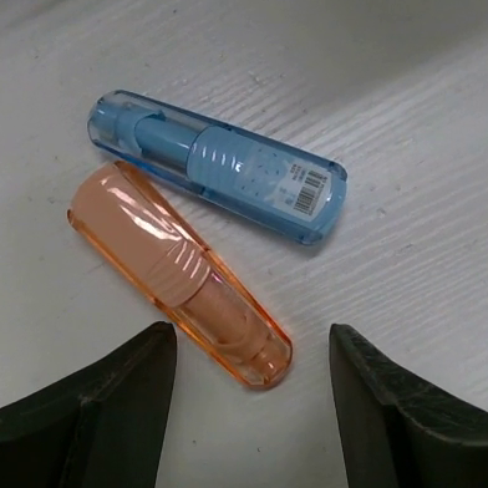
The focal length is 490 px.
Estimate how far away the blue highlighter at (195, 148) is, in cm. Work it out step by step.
Actual size: about 8.5 cm
Edges: (94, 104), (339, 212)
Apparent size = sqrt((339 - 94)^2 + (212 - 104)^2) = 268 px
Depth = focal length * actual size / apparent size = 490 * 8.5 / 268 = 15.5 cm
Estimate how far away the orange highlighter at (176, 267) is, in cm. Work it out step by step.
Actual size: about 8.8 cm
Edges: (88, 179), (284, 375)
Apparent size = sqrt((284 - 88)^2 + (375 - 179)^2) = 277 px
Depth = focal length * actual size / apparent size = 490 * 8.8 / 277 = 15.6 cm
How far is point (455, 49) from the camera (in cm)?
16.1
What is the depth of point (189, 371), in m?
0.16
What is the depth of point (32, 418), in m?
0.08
